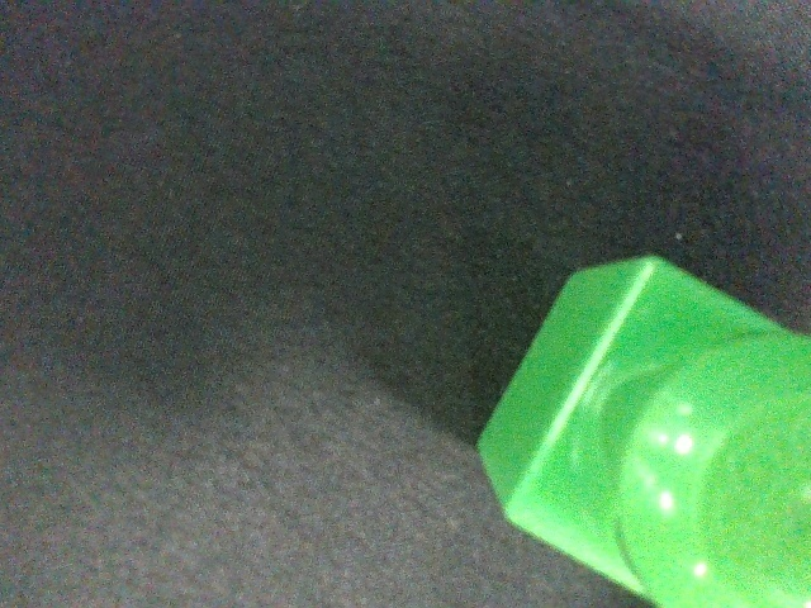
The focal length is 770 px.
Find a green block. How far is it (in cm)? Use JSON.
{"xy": [646, 440], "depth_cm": 6.2}
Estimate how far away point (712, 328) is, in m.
0.078
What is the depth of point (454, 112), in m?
0.117
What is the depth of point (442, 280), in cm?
11.7
